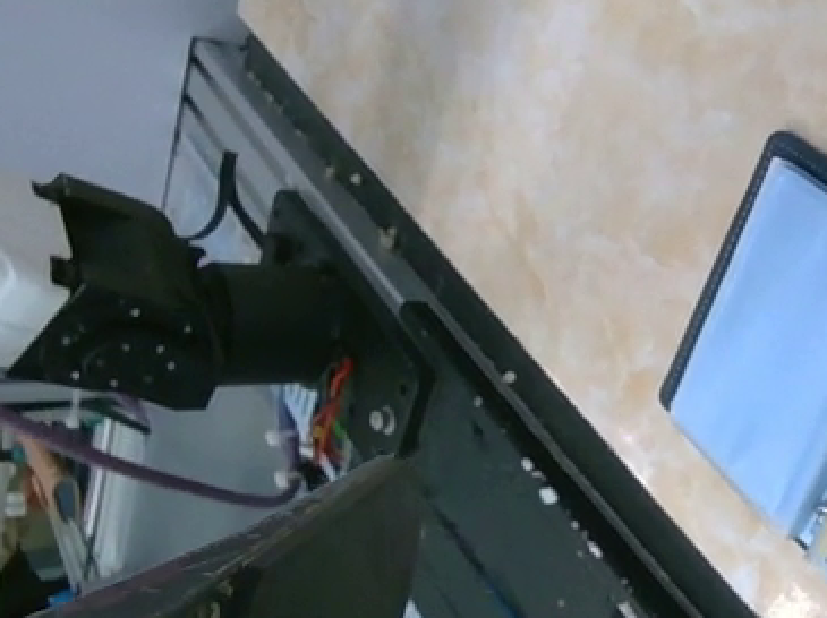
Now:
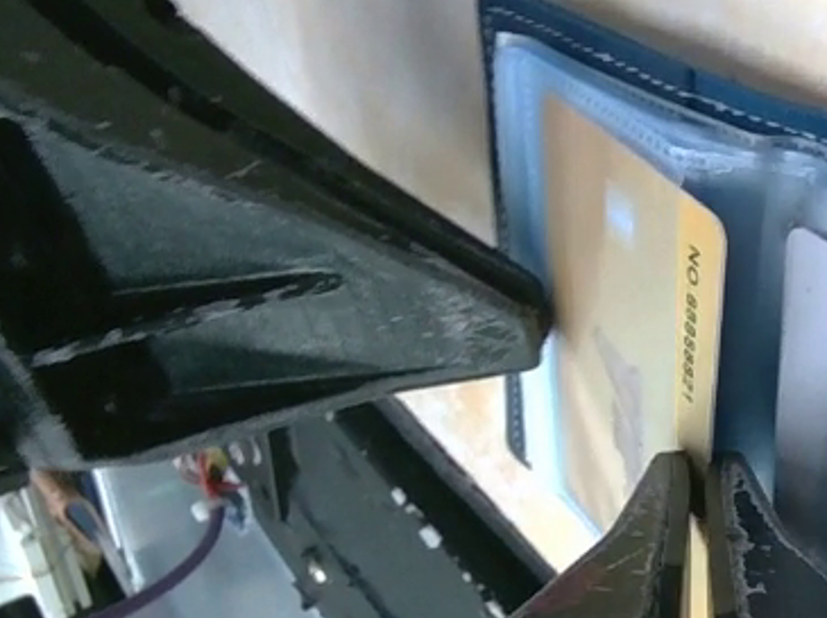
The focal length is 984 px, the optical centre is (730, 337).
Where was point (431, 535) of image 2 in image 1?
[549, 494]
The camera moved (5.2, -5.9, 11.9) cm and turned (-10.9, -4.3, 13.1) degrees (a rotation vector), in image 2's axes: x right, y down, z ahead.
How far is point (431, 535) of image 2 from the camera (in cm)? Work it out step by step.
In image 1: (549, 494)
Lens distortion: small
Without the rotation = (549, 494) rotated by (10.9, 4.3, -13.1) degrees = (644, 334)
Shift in x = 644 - 431 = 213 px
Pixels from centre = 644 - 730 = -86 px
Depth = (focal length · move right - pixels from centre · move ahead) / shift = (984 · 5.2 - (-86) · 11.9) / 213 = (5116.8 - (-1023.4)) / 213 = 6140.2 / 213 = 28.8 cm
